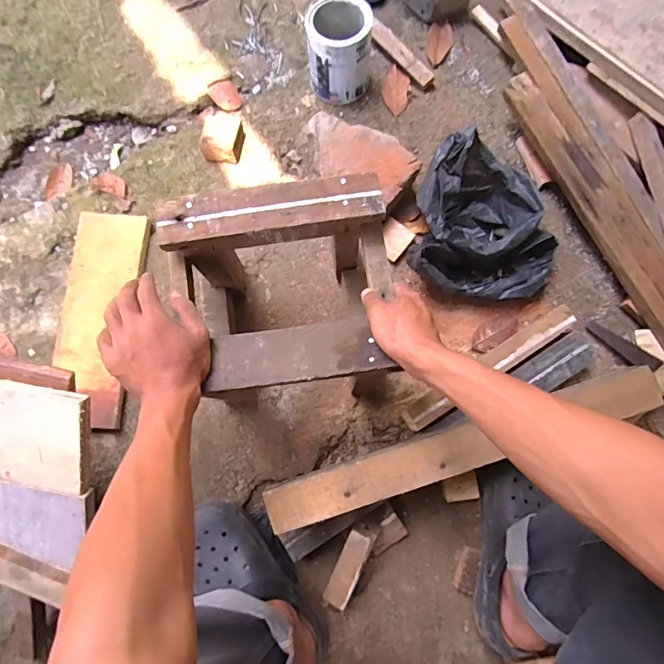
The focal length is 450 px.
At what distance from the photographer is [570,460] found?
0.318 m

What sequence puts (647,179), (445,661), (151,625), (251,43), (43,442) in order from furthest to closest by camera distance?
(251,43) > (647,179) > (445,661) > (43,442) > (151,625)

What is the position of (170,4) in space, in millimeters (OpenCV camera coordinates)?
(-318, -644, 874)

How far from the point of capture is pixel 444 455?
0.582 meters

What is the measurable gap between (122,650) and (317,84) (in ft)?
2.772

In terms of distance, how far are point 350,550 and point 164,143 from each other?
2.500ft

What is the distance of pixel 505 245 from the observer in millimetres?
679

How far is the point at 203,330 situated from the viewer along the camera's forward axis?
1.563 ft

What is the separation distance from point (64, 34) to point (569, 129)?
37.63 inches

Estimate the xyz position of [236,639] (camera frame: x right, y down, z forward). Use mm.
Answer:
(-98, 313, 453)

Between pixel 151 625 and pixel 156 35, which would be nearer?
pixel 151 625

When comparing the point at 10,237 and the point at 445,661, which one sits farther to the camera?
the point at 10,237

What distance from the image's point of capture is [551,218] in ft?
2.574

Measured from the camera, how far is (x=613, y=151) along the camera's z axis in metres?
0.768

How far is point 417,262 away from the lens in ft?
2.267

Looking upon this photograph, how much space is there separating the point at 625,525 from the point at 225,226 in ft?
1.517

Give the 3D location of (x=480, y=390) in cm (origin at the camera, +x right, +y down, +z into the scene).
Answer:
(13.0, 5.2, 39.0)

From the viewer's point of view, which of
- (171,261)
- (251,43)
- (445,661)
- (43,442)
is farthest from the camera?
(251,43)

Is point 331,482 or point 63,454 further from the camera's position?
point 331,482

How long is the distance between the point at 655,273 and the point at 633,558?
601 millimetres

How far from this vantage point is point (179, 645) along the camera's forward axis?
9.63 inches

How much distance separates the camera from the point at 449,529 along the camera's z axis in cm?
69.2

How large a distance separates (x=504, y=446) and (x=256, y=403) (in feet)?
1.440
